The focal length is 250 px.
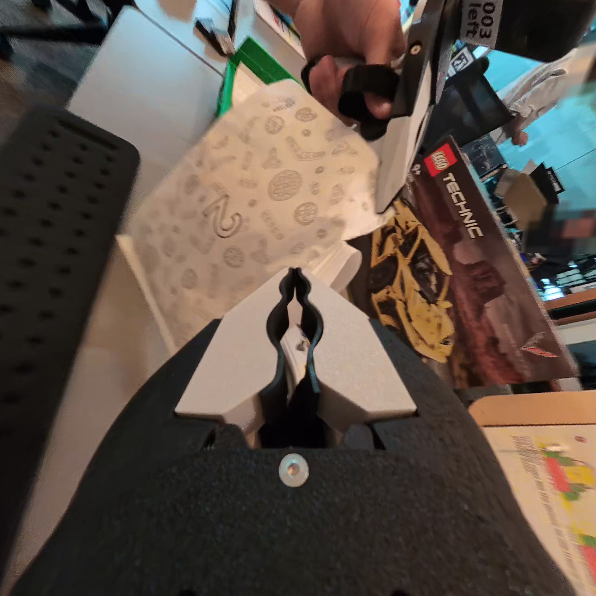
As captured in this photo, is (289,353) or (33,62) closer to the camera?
(289,353)

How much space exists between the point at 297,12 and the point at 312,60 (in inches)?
1.30

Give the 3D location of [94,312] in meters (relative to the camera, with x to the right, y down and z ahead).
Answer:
(-0.199, 0.014, 0.244)

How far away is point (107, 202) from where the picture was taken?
269 mm

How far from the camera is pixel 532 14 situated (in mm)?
166

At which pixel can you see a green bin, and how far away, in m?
(255, 64), 0.469 m

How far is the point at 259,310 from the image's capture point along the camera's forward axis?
0.100 metres

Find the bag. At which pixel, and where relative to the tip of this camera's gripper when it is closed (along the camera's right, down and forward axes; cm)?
(258,200), offset (-3.0, -6.0, 3.9)

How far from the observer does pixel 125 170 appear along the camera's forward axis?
0.965 ft

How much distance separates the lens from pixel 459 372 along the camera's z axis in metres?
0.382

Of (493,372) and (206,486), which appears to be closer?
(206,486)

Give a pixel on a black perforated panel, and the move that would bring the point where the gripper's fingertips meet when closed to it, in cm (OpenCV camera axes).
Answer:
(48, 225), offset (-22.7, -5.1, 7.7)

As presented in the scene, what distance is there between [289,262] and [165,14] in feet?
2.105

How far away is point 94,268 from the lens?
0.800 ft

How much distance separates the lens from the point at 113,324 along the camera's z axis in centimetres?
25.0

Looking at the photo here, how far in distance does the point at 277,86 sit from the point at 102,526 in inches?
10.51

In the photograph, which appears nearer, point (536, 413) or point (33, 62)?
point (536, 413)

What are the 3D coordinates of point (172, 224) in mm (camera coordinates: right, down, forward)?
(-112, -65, 222)

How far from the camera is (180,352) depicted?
3.20 inches

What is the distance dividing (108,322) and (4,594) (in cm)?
18.9
